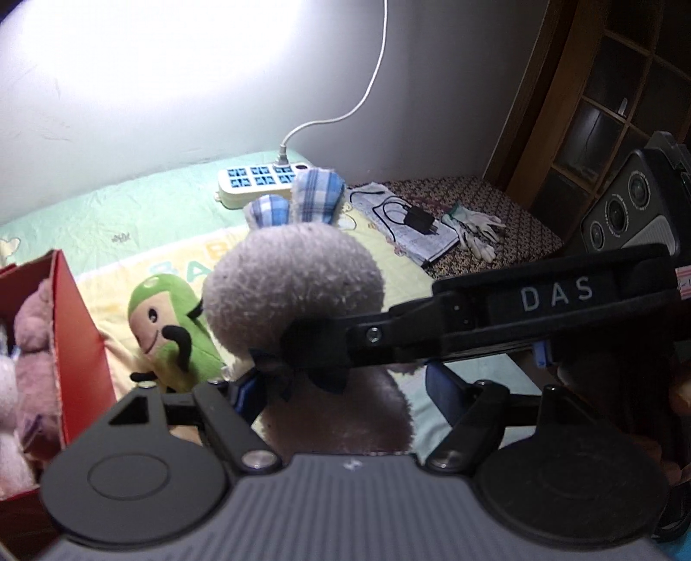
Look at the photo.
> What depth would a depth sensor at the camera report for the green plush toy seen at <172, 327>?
211 mm
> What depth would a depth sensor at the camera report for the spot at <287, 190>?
490 mm
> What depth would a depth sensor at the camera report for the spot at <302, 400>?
124 mm
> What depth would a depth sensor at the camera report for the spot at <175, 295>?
244 mm
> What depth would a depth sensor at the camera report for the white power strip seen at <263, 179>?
494 mm
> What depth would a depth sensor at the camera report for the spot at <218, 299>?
114 mm
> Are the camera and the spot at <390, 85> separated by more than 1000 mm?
no
